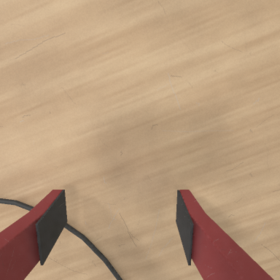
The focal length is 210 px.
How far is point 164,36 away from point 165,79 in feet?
0.07

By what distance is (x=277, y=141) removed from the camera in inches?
4.99

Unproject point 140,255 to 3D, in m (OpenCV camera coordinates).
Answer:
(0.000, 0.081, 0.144)

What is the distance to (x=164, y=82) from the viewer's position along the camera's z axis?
0.12 metres

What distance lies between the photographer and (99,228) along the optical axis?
13.9 centimetres

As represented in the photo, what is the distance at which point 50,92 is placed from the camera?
11.9 centimetres

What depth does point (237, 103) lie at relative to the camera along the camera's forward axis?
121 mm

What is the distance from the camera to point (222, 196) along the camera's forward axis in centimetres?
13.5

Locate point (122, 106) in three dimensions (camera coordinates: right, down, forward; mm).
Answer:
(-11, -20, 121)

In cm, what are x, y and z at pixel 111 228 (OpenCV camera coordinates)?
(-1.9, 6.0, 13.9)

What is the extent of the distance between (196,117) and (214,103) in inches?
0.53

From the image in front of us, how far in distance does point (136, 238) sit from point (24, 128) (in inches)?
4.02

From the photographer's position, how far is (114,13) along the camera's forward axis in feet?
0.36

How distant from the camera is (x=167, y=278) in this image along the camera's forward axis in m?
0.15

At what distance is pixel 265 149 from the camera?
0.419 feet

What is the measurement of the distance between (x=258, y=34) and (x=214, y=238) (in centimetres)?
10.8
